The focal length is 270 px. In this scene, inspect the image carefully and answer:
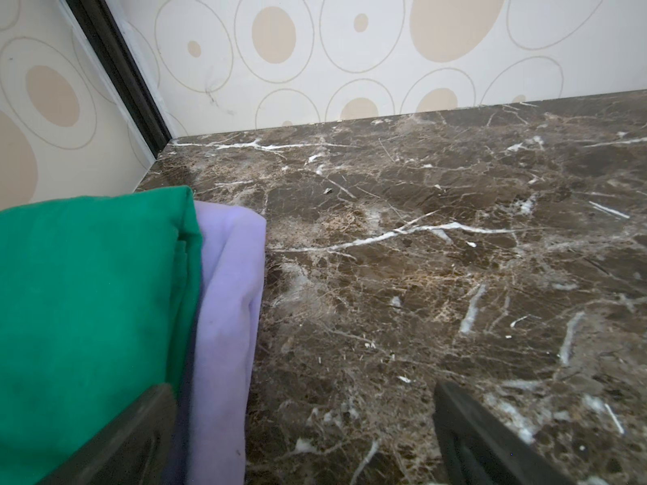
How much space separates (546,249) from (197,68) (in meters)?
0.449

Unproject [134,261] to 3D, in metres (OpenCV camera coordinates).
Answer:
(-0.099, 0.009, 0.134)

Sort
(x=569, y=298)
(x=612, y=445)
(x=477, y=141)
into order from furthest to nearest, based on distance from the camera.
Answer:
(x=477, y=141) → (x=569, y=298) → (x=612, y=445)

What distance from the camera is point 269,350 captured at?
0.184 m

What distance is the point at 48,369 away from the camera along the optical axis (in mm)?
104

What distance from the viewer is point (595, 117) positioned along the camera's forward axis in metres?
0.332

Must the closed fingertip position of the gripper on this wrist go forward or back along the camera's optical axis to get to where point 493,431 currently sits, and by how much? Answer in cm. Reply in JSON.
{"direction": "back", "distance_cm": 2.3}

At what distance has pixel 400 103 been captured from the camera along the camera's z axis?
410 mm

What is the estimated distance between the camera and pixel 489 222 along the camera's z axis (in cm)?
24.5

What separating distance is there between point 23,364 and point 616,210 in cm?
39.9

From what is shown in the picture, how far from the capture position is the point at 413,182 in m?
0.286

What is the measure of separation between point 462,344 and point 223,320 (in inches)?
5.88

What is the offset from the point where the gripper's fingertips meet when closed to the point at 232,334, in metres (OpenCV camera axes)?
(-0.042, -0.003, 0.051)

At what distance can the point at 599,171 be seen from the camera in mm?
275

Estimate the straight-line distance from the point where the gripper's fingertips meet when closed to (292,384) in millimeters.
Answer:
83

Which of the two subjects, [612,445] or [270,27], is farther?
[270,27]

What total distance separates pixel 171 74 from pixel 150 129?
0.083 m

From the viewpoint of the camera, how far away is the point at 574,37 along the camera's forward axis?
0.364 meters

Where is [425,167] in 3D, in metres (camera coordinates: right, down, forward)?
(0.107, -0.075, 0.301)

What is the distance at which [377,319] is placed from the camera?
0.640 ft

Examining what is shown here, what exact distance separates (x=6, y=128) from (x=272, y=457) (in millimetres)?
358

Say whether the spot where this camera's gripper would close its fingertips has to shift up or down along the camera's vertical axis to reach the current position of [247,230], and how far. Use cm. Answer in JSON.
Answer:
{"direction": "up", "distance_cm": 5.9}

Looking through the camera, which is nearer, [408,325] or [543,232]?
[408,325]

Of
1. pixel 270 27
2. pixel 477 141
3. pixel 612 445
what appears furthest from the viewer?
pixel 270 27

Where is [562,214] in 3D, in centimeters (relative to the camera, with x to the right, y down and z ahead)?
(19.8, -2.2, 24.5)

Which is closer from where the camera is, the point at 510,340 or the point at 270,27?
the point at 510,340

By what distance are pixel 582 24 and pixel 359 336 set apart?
1.480 ft
